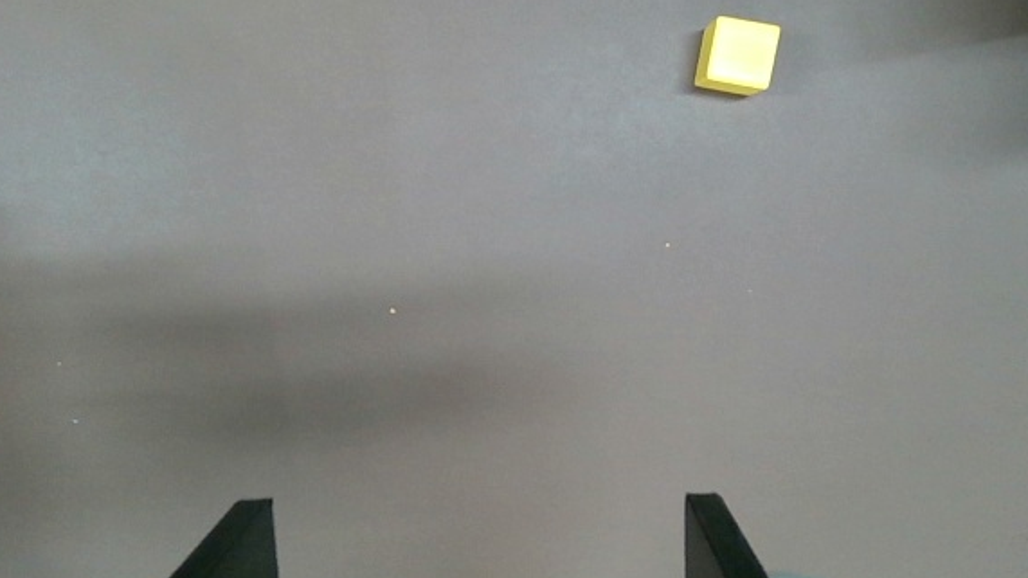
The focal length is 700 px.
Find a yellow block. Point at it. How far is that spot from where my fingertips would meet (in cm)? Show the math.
Where the fingertips would meet: at (480, 508), depth ≈ 16.4 cm
Yellow block: at (735, 62), depth ≈ 52.8 cm
Ahead = object depth − fingertip depth = 52.8 − 16.4 = 36.4 cm
Right of the fingertips ≈ 17.0 cm
Down from the fingertips ≈ -20.6 cm
Total distance = √(ahead² + right² + down²) = √(36.4² + 17.0² + (-20.6)²) = 45.1 cm
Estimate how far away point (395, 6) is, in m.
0.579
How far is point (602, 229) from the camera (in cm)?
59.6
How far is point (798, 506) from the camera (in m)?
0.621
